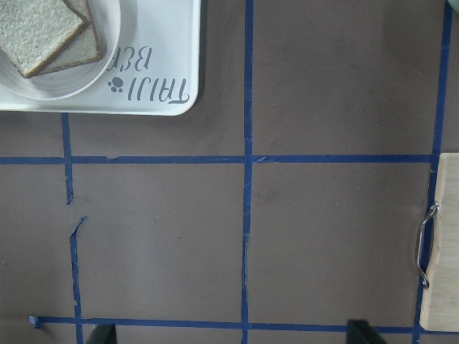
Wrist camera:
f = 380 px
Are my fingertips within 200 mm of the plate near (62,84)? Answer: no
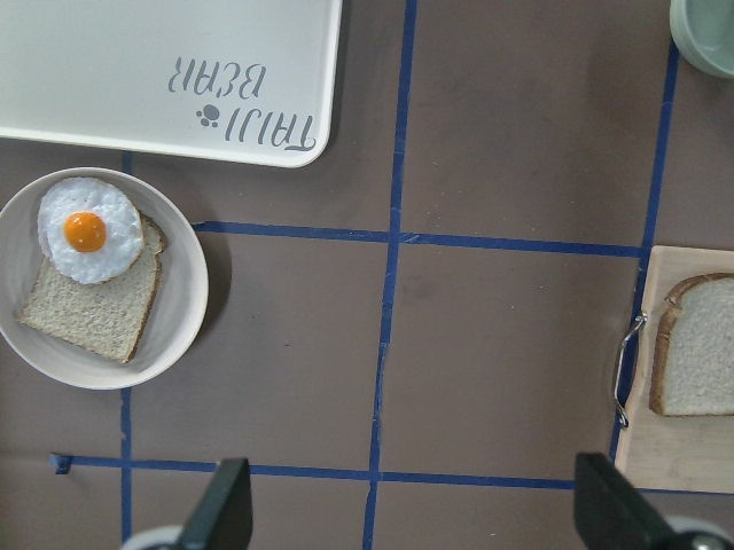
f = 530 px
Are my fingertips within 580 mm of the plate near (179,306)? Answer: yes
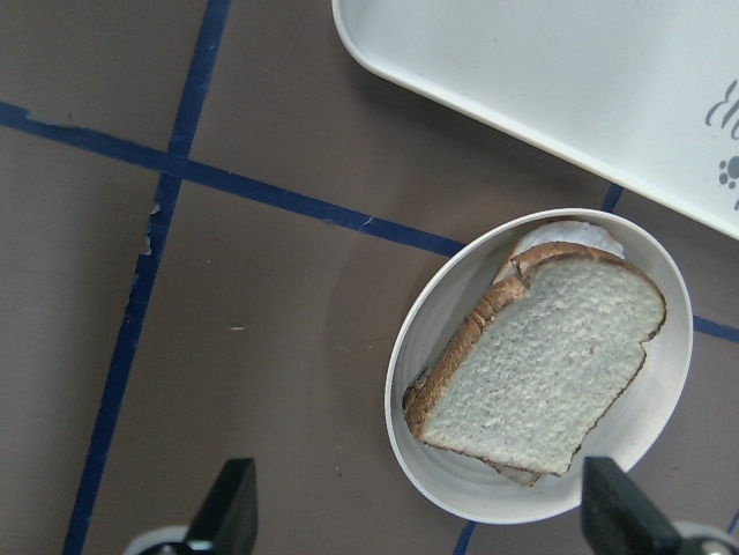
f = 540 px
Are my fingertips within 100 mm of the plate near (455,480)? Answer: no
